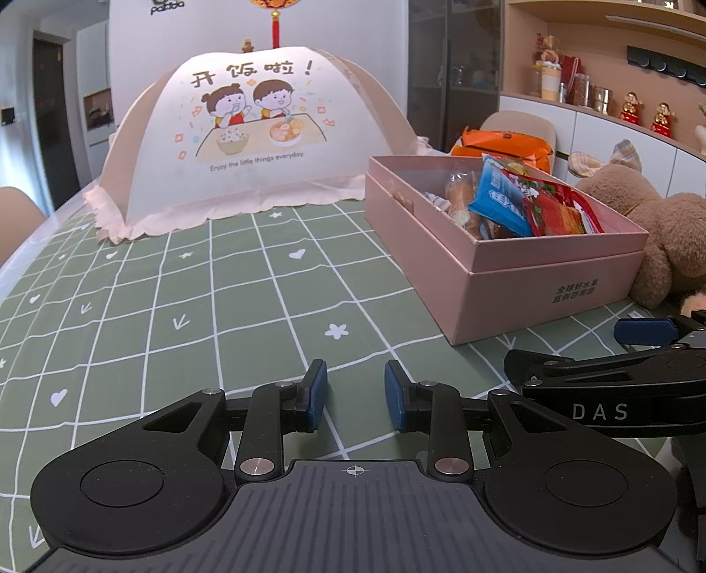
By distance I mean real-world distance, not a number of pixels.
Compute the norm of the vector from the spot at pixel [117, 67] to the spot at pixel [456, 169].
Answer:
About 198.3 cm
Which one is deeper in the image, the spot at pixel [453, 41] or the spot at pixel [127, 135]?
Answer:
The spot at pixel [453, 41]
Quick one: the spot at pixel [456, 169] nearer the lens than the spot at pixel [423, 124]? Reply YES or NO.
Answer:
YES
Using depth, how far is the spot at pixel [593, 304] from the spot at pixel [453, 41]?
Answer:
About 175.8 cm
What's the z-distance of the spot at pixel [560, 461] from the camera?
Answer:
About 5.4 cm
